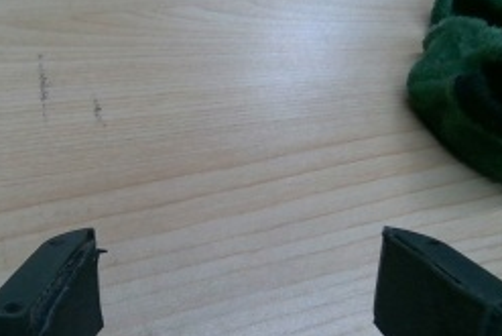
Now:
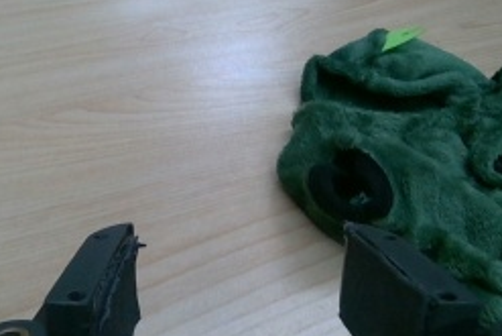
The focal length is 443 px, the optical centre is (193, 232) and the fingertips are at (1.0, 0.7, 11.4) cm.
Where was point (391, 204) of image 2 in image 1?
out of view
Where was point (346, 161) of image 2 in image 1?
[499, 71]
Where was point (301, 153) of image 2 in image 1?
[439, 67]
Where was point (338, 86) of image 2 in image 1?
[476, 13]
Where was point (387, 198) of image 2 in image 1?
out of view
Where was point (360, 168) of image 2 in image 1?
out of view
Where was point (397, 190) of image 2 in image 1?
out of view
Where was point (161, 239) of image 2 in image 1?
[279, 138]
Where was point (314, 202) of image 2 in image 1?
[459, 111]
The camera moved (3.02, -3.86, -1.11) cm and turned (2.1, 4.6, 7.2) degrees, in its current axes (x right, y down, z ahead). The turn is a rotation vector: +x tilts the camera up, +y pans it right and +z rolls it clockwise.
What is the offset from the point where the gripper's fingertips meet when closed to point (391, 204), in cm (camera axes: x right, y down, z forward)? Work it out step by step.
Match in image 1: out of view, so can't triangulate
Depth by eye ≈ 17.1 cm
Right of the camera = (x − centre x) × depth ÷ focal length = (391 − 193) × 17.1 ÷ 443 = 7.6 cm
Down from the camera = (y − centre y) × depth ÷ focal length = (204 − 232) × 17.1 ÷ 443 = -1.1 cm
Offset = (right, down, depth) − fingertips = (7.6, -1.1, 17.1) − (1.0, 0.7, 11.4) = (6.6, -1.8, 5.7) cm
Between the fingers? no
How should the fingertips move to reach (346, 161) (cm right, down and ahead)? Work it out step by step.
Match in image 1: (499, 71)
Lens distortion: small
With the camera's turn undone = (499, 71) rotated by (-2.1, -4.6, -7.2) degrees = (426, 64)
Shift in y = 64 − 161 = -97 px
Pixels from centre = 64 − 232 = -168 px
Depth = (focal length × move down − pixels from centre × move ahead) ÷ shift = (443 × (-3.86) − (-168) × (-1.11)) ÷ (-97) = (-1709.98 − 186.48) ÷ (-97) = -1896.46 ÷ (-97) = 19.6 cm
Right of the camera = (x − centre x) × depth ÷ focal length = (346 − 193) × 19.6 ÷ 443 = 6.8 cm
Down from the camera = (y − centre y) × depth ÷ focal length = (161 − 232) × 19.6 ÷ 443 = -3.1 cm
Offset = (right, down, depth) − fingertips = (6.8, -3.1, 19.6) − (1.0, 0.7, 11.4) = (5.8, -3.8, 8.2) cm
Between the fingers? no
